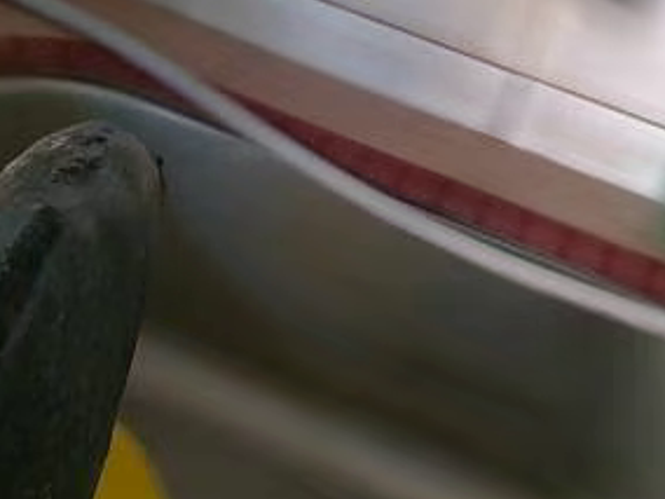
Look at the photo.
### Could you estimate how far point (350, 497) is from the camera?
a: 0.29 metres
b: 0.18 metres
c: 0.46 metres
c

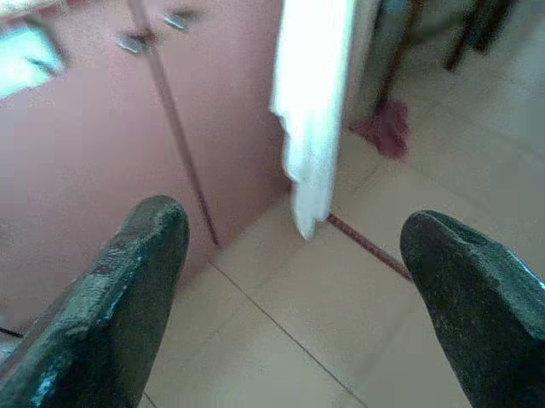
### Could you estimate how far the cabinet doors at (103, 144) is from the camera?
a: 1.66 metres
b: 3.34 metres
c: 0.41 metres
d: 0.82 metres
c

